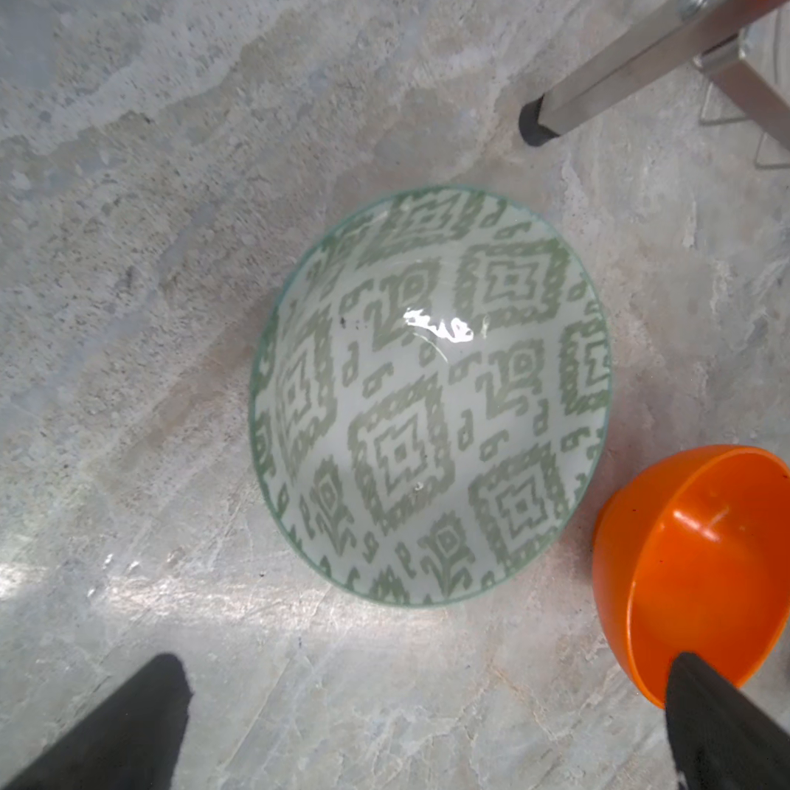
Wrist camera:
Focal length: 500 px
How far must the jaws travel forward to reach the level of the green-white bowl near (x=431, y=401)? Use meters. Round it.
0.12 meters
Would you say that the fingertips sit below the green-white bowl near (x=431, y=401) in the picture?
yes
